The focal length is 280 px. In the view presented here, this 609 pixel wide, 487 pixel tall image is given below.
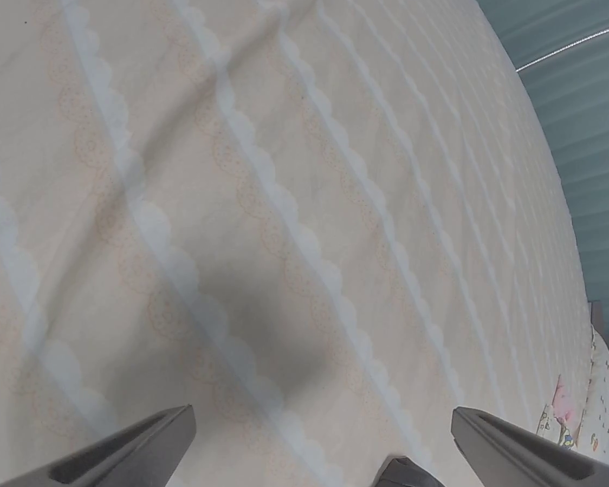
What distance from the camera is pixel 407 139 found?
0.862ft

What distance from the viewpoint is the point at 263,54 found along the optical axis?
191 mm

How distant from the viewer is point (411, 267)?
0.231 meters

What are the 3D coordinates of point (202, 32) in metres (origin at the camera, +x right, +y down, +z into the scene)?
(-0.072, -0.149, 0.169)

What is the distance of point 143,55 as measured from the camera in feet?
0.479

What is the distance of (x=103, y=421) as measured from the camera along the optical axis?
102 millimetres

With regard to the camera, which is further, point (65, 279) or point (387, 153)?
point (387, 153)

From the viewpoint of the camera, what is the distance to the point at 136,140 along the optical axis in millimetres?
135

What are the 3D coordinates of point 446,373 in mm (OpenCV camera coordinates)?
(138, 124, 236)

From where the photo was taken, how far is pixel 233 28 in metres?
0.180

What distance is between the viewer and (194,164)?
15.3 centimetres

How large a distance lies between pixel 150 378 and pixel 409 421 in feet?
0.669

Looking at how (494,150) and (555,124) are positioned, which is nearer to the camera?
(494,150)

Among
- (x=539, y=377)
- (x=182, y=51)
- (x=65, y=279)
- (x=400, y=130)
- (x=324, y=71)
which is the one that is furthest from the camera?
(x=539, y=377)

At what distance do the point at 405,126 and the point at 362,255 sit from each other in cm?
15.4

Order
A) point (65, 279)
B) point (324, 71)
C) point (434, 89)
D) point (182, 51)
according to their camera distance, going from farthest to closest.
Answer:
point (434, 89)
point (324, 71)
point (182, 51)
point (65, 279)

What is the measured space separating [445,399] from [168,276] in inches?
10.40

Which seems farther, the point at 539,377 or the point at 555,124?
the point at 555,124

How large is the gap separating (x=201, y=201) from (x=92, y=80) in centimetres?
9.9

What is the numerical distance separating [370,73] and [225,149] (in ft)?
0.595

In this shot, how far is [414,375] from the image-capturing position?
0.698ft

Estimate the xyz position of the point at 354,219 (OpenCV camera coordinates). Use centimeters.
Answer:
(3.7, -1.8, 20.7)

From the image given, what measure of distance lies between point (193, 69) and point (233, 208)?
0.316 ft
